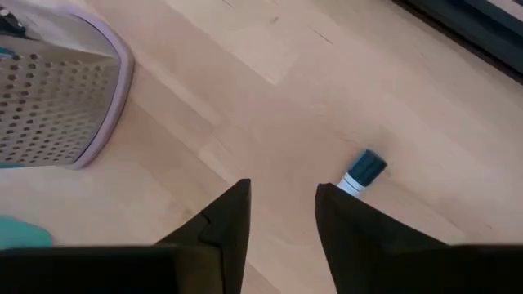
Operator: What's the distance to the black cap from the camera position?
Robot: 0.198 m
Operator: Can you estimate how wide the black cap actually is?
Robot: 0.026 m
